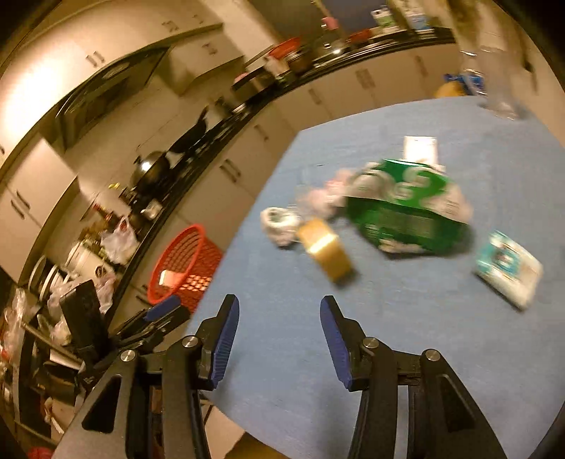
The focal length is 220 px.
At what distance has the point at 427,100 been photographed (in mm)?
351

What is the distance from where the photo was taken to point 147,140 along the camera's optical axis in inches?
47.72

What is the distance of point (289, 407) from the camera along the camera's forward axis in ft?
0.587

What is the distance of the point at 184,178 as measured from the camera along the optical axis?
3.237 ft

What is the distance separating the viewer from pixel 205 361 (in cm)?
7.3

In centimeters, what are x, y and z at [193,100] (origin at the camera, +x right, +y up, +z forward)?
(-72.7, 123.1, 145.7)

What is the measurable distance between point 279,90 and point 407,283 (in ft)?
5.392

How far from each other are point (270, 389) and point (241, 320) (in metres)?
0.116

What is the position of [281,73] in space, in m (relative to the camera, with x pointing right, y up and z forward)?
(0.026, 1.213, 1.198)

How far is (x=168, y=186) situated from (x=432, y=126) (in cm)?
121.2

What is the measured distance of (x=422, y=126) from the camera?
316 mm

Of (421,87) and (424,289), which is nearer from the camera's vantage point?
(424,289)

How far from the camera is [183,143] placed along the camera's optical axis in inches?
44.93

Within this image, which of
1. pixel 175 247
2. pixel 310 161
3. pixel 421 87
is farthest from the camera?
pixel 421 87

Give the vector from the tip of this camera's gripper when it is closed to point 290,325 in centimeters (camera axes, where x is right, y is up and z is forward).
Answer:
(1.3, -6.3, 12.1)

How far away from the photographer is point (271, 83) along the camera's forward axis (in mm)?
1324

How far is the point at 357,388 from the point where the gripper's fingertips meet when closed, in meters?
0.075

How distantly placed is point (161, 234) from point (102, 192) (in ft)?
2.204

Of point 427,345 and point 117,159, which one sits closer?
point 427,345

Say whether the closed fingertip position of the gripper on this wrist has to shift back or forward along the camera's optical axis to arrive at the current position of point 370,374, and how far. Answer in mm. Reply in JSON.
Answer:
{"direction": "back", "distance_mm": 70}

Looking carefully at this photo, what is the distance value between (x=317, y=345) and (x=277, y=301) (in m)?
0.088

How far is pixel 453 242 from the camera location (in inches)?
6.60

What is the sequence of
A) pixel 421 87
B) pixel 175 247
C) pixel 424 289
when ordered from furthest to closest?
1. pixel 421 87
2. pixel 175 247
3. pixel 424 289

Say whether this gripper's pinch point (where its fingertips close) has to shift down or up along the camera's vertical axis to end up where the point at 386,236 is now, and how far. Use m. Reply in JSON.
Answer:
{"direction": "up", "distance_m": 0.044}

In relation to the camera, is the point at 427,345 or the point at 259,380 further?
the point at 259,380

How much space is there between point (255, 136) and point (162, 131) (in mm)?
727

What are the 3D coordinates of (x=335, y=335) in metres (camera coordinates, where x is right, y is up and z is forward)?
(0.025, -0.040, 0.086)
